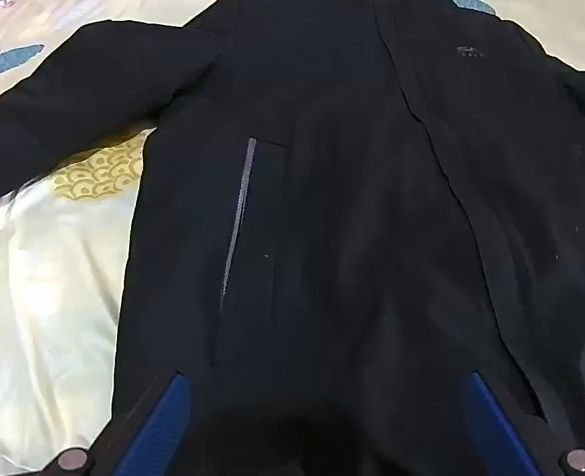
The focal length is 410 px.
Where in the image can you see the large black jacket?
(364, 202)
